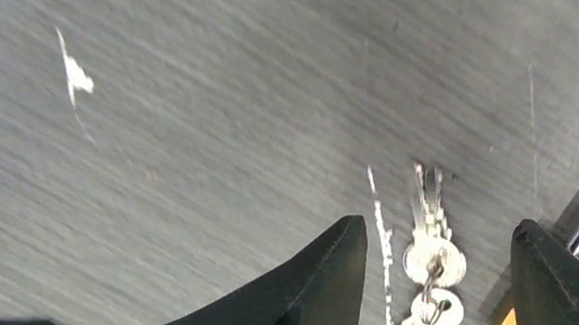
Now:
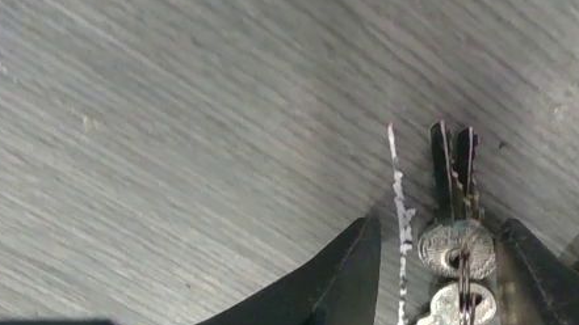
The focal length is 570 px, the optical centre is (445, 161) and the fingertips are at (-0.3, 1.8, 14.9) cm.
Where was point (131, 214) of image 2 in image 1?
[179, 244]
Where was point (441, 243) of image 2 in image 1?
[420, 257]
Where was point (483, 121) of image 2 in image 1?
[437, 159]
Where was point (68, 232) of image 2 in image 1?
[133, 261]
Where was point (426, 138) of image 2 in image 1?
[396, 174]
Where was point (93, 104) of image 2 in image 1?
[154, 162]
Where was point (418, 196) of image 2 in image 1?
[394, 220]
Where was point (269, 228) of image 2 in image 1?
[284, 252]
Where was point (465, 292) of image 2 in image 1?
[437, 298]
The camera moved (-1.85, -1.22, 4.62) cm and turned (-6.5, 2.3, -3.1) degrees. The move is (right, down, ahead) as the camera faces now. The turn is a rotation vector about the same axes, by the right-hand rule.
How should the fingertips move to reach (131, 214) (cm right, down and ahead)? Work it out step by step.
In image 1: (179, 244)
Lens distortion: small
Corrected for the turn = (179, 244) rotated by (6.5, -2.3, 3.1) degrees = (151, 165)
Shift in y = 165 − 214 = -49 px
Pixels from centre = 165 − 161 = 4 px
Depth = (focal length × move down − pixels from centre × move ahead) ÷ shift = (570 × (-1.22) − 4 × 4.62) ÷ (-49) = (-695.4 − 18.48) ÷ (-49) = -713.88 ÷ (-49) = 14.6 cm
Right of the camera = (x − centre x) × depth ÷ focal length = (131 − 445) × 14.6 ÷ 570 = -8.0 cm
Down from the camera = (y − centre y) × depth ÷ focal length = (214 − 161) × 14.6 ÷ 570 = 1.4 cm
Offset = (right, down, depth) − fingertips = (-8.0, 1.4, 14.6) − (-0.3, 1.8, 14.9) = (-7.7, -0.4, -0.3) cm
Between the fingers? no
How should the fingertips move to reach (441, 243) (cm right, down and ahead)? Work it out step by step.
In image 1: (420, 257)
Lens distortion: small
Corrected for the turn = (420, 257) rotated by (6.5, -2.3, 3.1) degrees = (394, 190)
Shift in y = 190 − 243 = -53 px
Pixels from centre = 190 − 161 = 29 px
Depth = (focal length × move down − pixels from centre × move ahead) ÷ shift = (570 × (-1.22) − 29 × 4.62) ÷ (-53) = (-695.4 − 133.98) ÷ (-53) = -829.38 ÷ (-53) = 15.6 cm
Right of the camera = (x − centre x) × depth ÷ focal length = (441 − 445) × 15.6 ÷ 570 = -0.1 cm
Down from the camera = (y − centre y) × depth ÷ focal length = (243 − 161) × 15.6 ÷ 570 = 2.2 cm
Offset = (right, down, depth) − fingertips = (-0.1, 2.2, 15.6) − (-0.3, 1.8, 14.9) = (0.2, 0.4, 0.7) cm
Between the fingers? yes
